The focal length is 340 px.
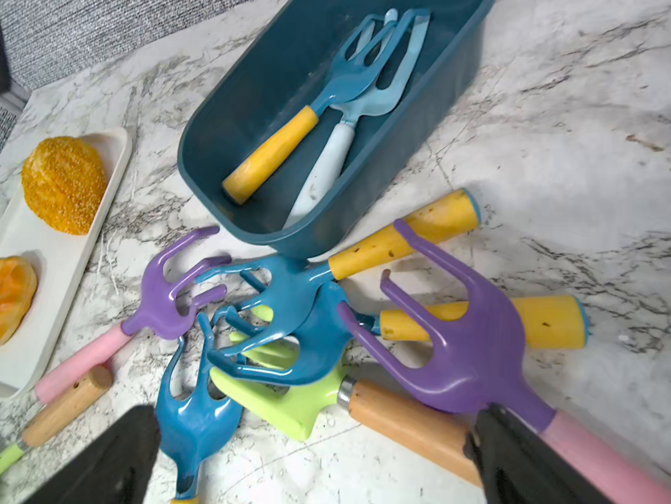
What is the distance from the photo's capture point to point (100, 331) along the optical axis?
32.8 cm

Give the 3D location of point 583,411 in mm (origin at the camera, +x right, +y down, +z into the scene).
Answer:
(124, 74, 182)

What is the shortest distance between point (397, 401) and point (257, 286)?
5.20 inches

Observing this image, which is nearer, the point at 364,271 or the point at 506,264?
the point at 506,264

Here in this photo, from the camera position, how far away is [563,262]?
0.206 meters

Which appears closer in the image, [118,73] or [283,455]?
[283,455]

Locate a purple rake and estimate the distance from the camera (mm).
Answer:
[467, 341], 183 mm

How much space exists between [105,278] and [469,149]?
0.376m

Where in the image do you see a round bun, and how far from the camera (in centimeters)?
(63, 182), 35.8 centimeters

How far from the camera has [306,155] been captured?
0.299 m

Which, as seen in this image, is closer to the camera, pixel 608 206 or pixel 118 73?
pixel 608 206

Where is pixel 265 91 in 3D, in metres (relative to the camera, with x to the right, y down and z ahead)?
(-0.065, -0.138, 0.301)

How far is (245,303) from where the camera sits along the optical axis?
0.267m

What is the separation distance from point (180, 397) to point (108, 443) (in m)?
0.217

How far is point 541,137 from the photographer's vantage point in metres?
0.234

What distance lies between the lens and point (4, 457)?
28.7 centimetres

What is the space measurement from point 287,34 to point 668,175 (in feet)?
0.937

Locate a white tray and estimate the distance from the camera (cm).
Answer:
(55, 255), 39.6 cm

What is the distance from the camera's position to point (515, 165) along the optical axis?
23.4 cm

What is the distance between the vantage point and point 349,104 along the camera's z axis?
281 millimetres
